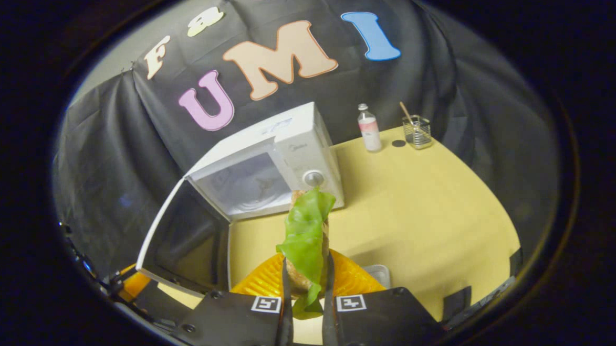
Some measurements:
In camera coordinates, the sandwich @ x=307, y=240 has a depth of 4.2 inches.
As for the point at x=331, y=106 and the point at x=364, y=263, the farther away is the point at x=331, y=106.
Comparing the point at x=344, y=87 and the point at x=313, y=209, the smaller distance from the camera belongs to the point at x=313, y=209.
